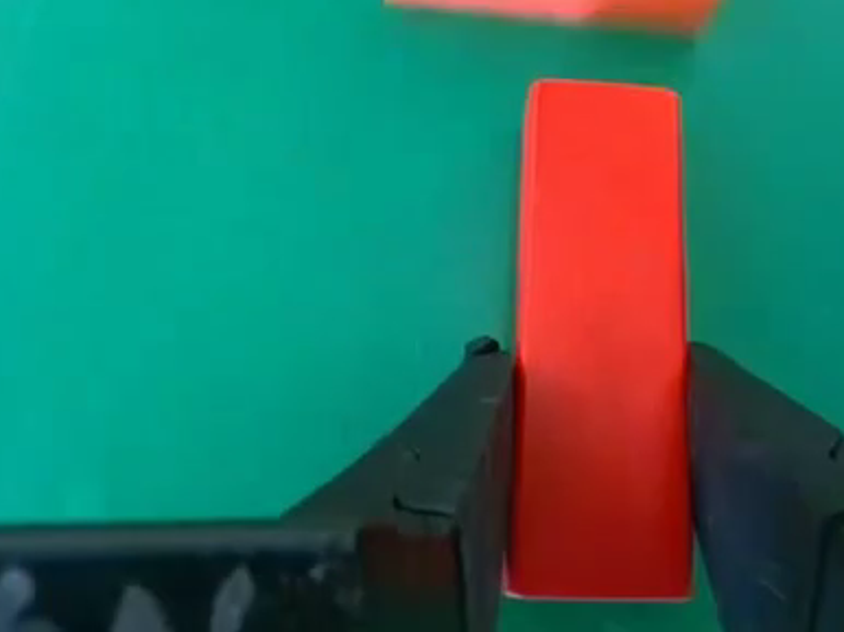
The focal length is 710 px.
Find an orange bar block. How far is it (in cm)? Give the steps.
Location: (600, 519)
Edges: (517, 340), (685, 340)
Span in pixels = 685 - 517 = 168 px
Actual span: about 2.2 cm
Distance from the camera = focal length * actual span / span in pixels = 710 * 2.2 / 168 = 9.3 cm
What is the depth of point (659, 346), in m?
0.094
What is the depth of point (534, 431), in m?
0.090
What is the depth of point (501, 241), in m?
0.116
